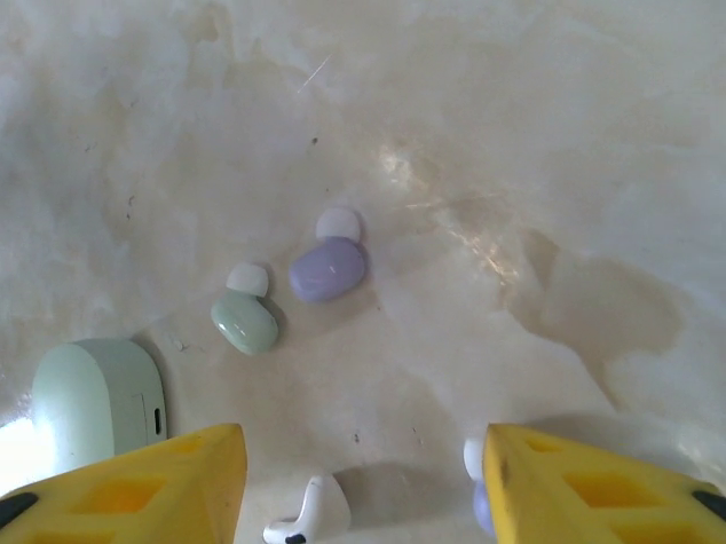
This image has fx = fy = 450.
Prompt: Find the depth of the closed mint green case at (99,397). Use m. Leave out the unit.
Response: 0.137

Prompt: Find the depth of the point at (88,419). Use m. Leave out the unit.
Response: 0.137

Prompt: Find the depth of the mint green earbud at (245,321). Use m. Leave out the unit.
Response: 0.131

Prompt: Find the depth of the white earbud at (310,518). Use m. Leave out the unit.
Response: 0.119

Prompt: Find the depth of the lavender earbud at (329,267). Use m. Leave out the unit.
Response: 0.119

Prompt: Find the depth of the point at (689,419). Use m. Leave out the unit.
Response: 0.096

